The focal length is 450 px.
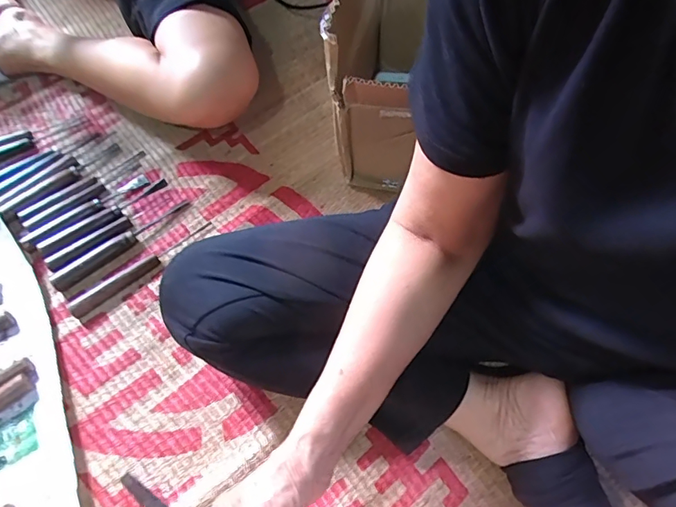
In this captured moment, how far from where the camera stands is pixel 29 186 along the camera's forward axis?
60.0 cm

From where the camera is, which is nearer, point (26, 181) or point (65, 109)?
point (26, 181)

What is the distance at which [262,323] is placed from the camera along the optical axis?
415 mm

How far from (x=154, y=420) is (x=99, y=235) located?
0.244 meters

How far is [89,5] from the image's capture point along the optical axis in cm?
74.7

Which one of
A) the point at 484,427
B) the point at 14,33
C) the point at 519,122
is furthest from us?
the point at 14,33

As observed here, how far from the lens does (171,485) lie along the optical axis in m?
0.456

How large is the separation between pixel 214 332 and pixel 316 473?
150 mm

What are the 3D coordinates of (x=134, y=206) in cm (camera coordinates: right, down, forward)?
(-27.0, -6.3, 60.1)

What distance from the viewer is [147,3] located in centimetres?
60.1

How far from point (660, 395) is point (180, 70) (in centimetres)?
57.4

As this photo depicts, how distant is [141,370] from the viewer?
51.1 centimetres

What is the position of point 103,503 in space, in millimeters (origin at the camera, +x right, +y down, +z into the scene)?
(-231, 247, 447)

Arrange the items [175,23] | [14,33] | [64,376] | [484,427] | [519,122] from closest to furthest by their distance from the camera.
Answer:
[519,122]
[484,427]
[64,376]
[175,23]
[14,33]

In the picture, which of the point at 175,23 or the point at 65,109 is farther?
the point at 65,109

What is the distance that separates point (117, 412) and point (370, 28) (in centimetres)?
57.0

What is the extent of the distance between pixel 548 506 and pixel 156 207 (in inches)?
21.84

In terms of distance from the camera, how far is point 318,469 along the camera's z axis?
349 millimetres

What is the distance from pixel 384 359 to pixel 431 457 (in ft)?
0.584

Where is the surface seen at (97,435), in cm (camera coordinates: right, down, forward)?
(-25.1, 19.0, 47.4)

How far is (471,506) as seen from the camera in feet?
1.472

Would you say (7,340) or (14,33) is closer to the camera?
(7,340)

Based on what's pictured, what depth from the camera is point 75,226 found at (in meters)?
0.574
